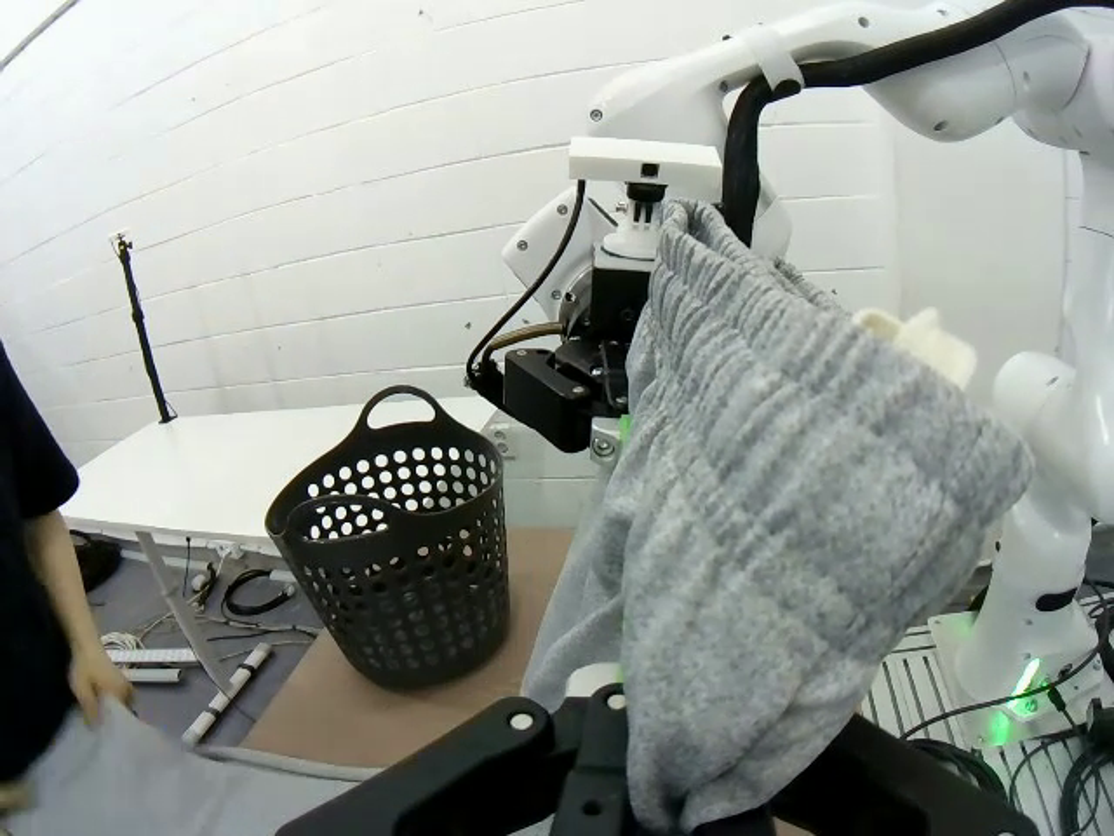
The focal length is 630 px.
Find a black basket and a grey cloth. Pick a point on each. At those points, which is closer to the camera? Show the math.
Black basket: at (389, 530), depth ≈ 49.5 cm
Grey cloth: at (806, 492), depth ≈ 7.9 cm
Depths: 7.9 < 49.5
Answer: grey cloth
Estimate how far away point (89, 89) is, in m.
1.684
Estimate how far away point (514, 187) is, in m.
1.627
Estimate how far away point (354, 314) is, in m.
1.837
